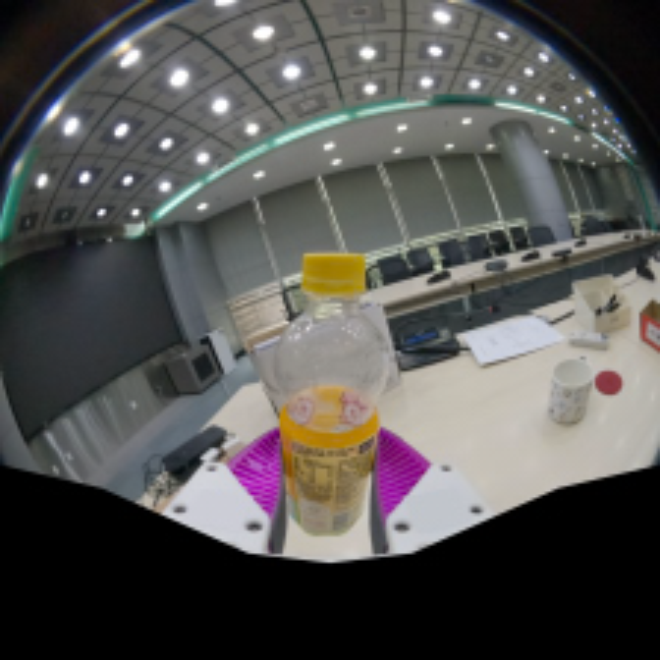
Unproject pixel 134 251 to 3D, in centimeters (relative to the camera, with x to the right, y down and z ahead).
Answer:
(-316.9, -124.7, 309.2)

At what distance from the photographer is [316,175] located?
4.560 meters

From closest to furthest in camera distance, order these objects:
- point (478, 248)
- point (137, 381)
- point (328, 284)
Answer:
1. point (328, 284)
2. point (137, 381)
3. point (478, 248)

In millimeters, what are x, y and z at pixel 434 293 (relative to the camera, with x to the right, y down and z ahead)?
(740, -256, 1717)

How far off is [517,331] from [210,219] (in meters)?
5.764

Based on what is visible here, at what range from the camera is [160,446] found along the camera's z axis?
2.187 metres

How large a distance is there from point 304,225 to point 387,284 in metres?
2.047

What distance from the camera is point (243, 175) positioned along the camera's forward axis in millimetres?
3393

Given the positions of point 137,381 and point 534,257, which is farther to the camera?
point 137,381

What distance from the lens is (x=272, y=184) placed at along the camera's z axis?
4.267 m

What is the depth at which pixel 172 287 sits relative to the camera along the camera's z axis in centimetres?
376.3

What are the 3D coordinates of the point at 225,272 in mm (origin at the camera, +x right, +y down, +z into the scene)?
(-2234, -1207, 5085)

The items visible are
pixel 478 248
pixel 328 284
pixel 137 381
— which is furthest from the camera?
pixel 478 248

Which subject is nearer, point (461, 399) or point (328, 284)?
point (328, 284)

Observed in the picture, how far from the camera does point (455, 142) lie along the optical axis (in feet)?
12.487

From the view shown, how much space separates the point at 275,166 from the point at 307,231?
164.6 centimetres

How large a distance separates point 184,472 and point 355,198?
5.407 m

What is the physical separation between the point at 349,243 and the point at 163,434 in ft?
15.368

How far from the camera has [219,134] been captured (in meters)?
2.045

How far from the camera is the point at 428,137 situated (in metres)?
3.490

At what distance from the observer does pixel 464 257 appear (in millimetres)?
4545

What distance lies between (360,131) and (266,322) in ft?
13.532

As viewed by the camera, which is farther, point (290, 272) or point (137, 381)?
point (290, 272)
